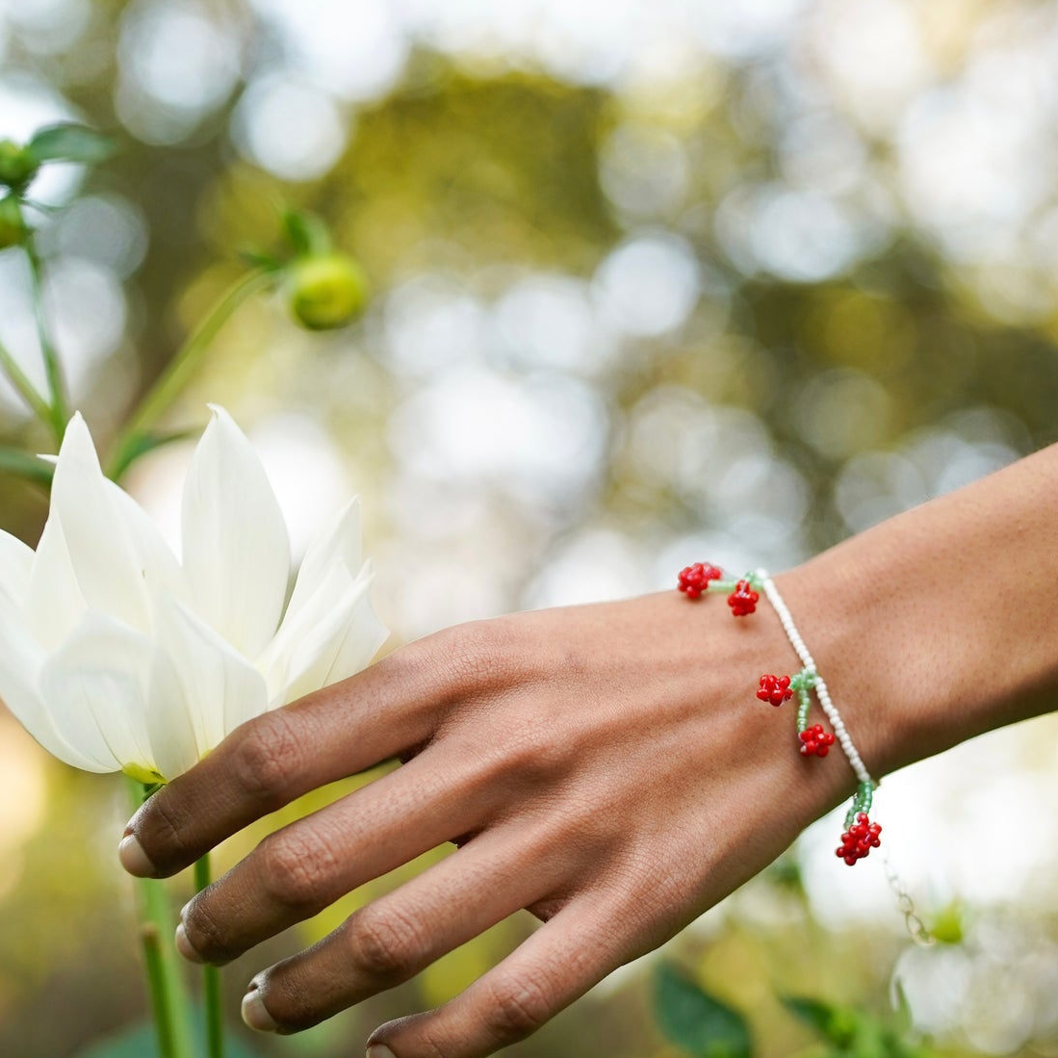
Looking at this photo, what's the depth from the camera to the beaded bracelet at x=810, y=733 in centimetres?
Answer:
45.3 centimetres
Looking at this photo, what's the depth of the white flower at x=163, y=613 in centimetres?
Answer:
39.7 centimetres
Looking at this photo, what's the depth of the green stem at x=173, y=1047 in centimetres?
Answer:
52.5 centimetres
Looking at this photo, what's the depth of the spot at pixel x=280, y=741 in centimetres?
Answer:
40.1 centimetres
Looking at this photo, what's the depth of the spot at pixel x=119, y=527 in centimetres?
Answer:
40.7 centimetres
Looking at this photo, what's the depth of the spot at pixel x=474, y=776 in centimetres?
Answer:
41.4 centimetres
